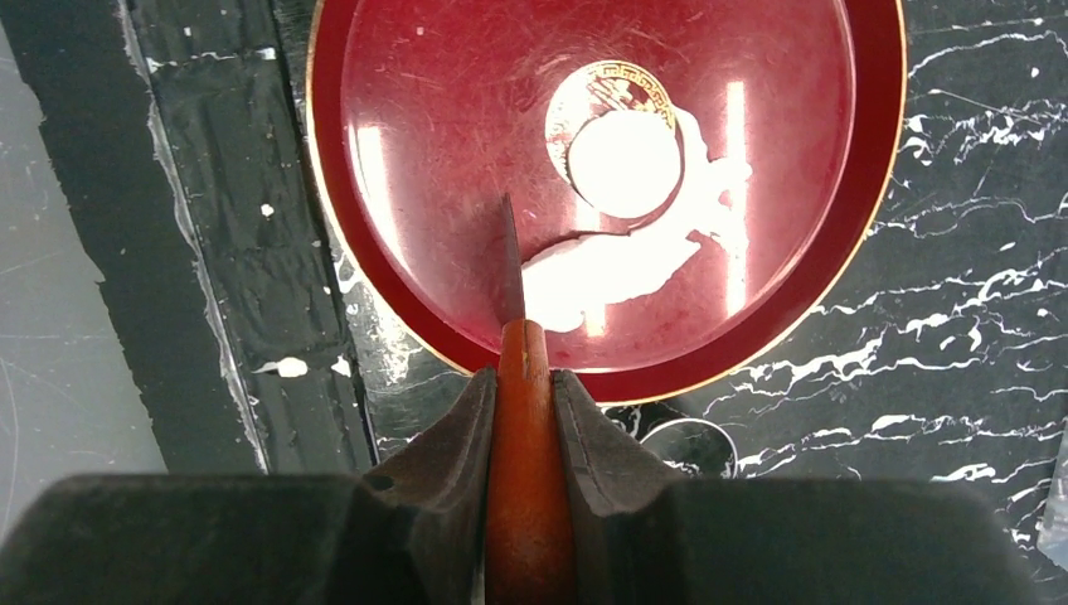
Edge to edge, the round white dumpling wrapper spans 6.2 cm.
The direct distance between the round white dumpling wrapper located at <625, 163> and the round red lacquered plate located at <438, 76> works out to 10.6 cm.
